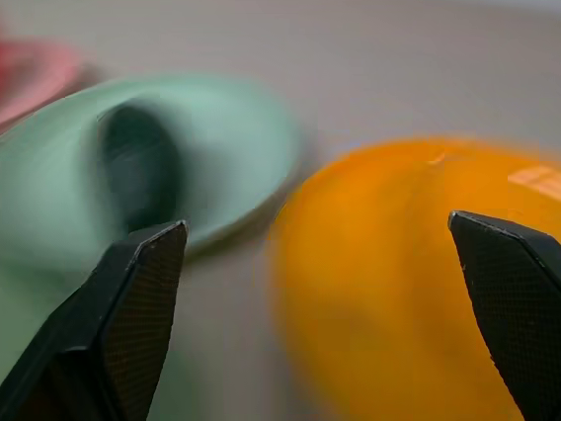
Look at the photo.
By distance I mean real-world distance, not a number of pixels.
Q: What's the distance between the spot at pixel (76, 89) and the spot at pixel (507, 248)?
A: 34 cm
Q: Check if the spot at pixel (507, 248) is closer to camera than the spot at pixel (347, 247). True or false?
A: true
Q: How do the spot at pixel (550, 289) and the spot at pixel (358, 158) compare, which is closer to the camera?
A: the spot at pixel (550, 289)
Q: how far away is the spot at pixel (84, 95) from the camera in this shot
A: 28 cm
Q: What distance is the spot at pixel (76, 89) from the camera at?
A: 32 cm
Q: Estimate depth: the spot at pixel (204, 244).
A: 20 cm
Q: What's the as-the-crow-flies distance from the spot at pixel (358, 158) to the spot at pixel (550, 289)?
A: 17 cm
